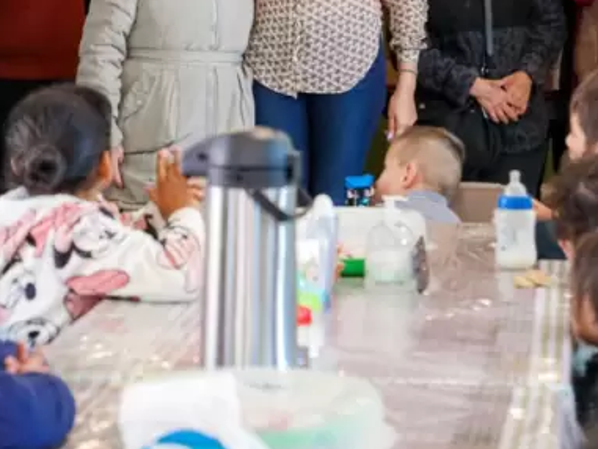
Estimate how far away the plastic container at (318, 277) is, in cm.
273.2
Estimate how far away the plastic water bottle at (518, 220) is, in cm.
306.6
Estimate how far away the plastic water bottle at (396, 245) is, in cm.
295.9
